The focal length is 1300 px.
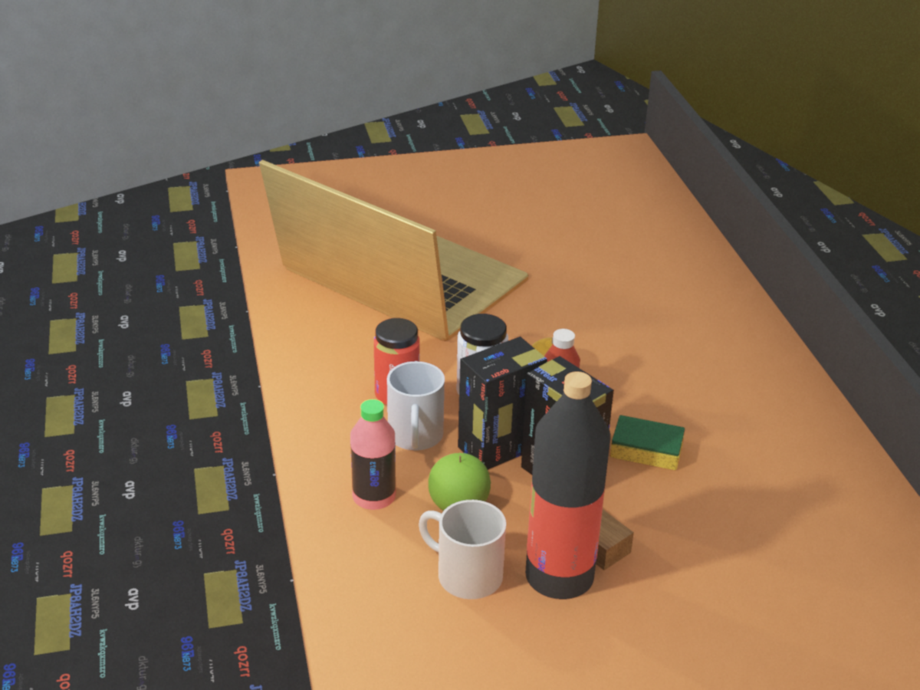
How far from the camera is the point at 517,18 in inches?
187.65

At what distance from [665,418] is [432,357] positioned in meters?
0.375

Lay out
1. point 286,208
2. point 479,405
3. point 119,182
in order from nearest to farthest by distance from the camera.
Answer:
point 479,405, point 286,208, point 119,182

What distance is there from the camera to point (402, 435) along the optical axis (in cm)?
182.8

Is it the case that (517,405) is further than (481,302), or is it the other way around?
(481,302)

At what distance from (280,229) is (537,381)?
2.096ft

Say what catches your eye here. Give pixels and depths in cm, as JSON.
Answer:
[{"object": "mug", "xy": [468, 561], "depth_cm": 157.3}, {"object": "laptop", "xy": [381, 256], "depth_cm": 201.4}]

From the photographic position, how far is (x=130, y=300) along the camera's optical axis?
366.0 cm

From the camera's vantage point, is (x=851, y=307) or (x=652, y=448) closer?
(x=652, y=448)

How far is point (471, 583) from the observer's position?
5.230 ft

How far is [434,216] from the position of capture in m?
2.371

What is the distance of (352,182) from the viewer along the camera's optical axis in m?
2.467

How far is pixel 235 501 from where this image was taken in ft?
9.845

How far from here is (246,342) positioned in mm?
3511

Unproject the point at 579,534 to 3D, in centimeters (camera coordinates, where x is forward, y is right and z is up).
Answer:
(155.2, 14.4, -22.7)

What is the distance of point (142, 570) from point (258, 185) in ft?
3.041

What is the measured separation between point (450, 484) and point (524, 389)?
0.173 meters

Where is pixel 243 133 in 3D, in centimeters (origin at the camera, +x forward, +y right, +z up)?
(432.5, -72.3, 70.8)
